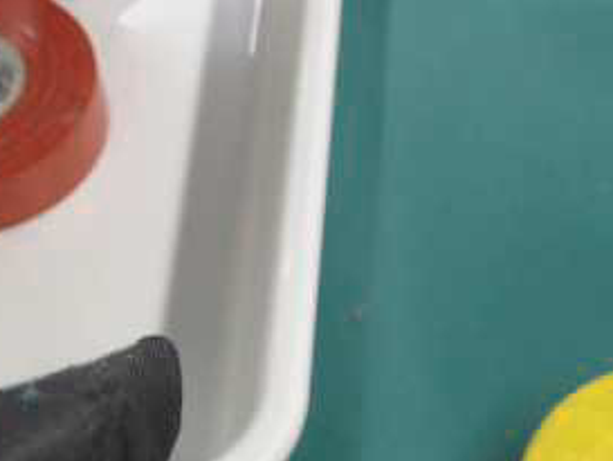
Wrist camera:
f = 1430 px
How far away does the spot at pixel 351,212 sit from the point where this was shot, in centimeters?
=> 38.0cm.
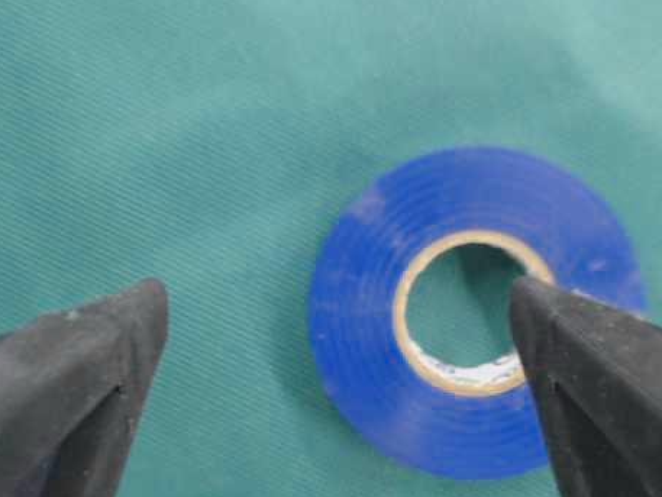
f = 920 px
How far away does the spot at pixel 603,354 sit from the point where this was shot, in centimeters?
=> 12.1cm.
